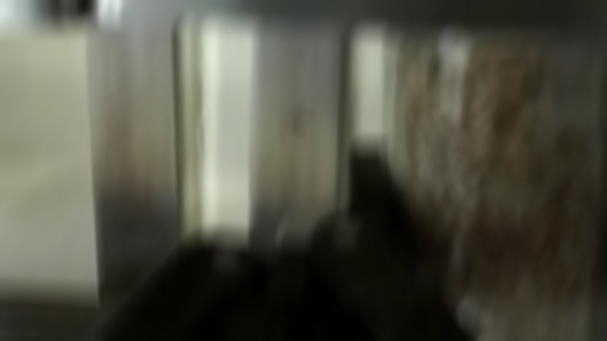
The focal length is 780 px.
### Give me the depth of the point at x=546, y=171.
approximately 131 mm

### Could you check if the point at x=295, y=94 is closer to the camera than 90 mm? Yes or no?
no

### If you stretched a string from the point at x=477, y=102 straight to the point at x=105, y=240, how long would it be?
approximately 139 mm

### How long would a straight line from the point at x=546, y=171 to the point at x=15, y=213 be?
approximately 163 mm

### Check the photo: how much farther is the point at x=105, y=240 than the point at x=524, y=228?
approximately 97 mm

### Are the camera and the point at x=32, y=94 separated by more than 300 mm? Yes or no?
no

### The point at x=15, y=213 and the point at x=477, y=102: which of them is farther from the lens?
the point at x=15, y=213

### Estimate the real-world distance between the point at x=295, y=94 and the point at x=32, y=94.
approximately 74 mm

